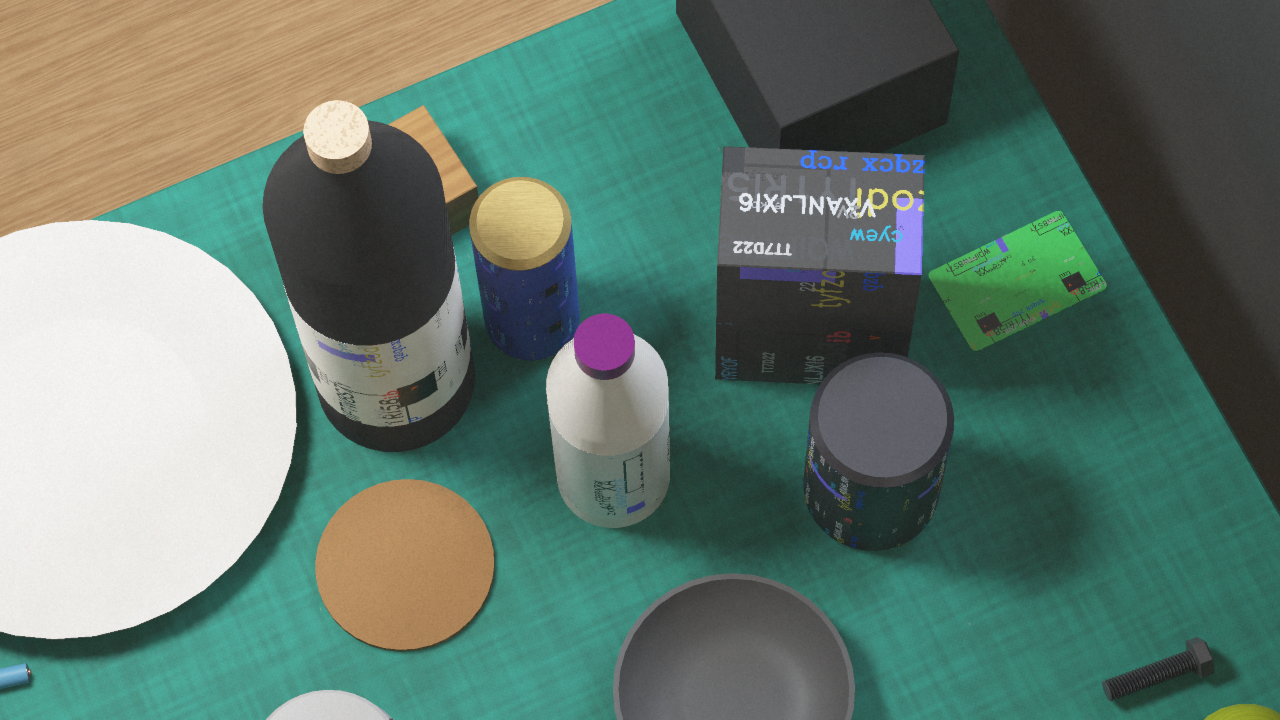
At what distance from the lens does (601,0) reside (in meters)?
2.85

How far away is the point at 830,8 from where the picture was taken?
1708mm

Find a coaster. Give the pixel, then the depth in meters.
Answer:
[405, 565], 1.684 meters

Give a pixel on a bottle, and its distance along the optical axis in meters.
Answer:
[609, 423], 1.561 meters

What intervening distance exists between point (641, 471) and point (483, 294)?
0.13m

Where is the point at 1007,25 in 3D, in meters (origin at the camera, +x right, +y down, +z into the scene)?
(0.241, -0.219, 2.050)

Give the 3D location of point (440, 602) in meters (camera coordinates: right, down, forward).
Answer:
(-0.107, 0.130, 1.676)

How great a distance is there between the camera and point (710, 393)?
1722 mm

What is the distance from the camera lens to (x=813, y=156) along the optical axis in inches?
63.00

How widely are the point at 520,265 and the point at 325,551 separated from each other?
0.664 ft

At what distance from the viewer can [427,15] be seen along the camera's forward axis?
2.84 metres

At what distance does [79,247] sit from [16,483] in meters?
0.14

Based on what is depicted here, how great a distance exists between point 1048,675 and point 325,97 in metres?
1.32

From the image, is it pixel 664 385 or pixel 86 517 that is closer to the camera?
pixel 664 385

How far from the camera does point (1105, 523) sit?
1690 millimetres

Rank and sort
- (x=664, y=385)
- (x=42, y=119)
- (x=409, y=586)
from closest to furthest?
(x=664, y=385)
(x=409, y=586)
(x=42, y=119)

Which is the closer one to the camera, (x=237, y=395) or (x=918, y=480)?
(x=918, y=480)

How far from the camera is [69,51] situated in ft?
9.31

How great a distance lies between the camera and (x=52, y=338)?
173.6 centimetres
